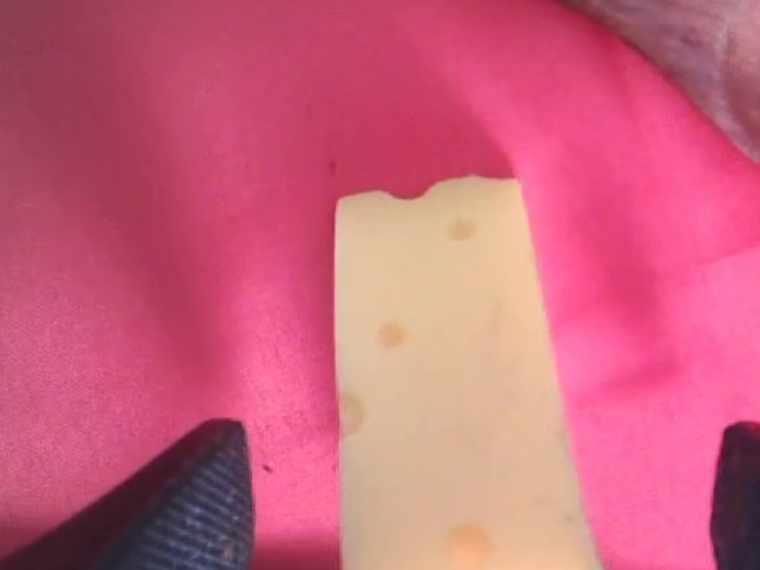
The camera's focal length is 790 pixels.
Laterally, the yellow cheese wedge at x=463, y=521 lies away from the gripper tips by 4 mm to the left.
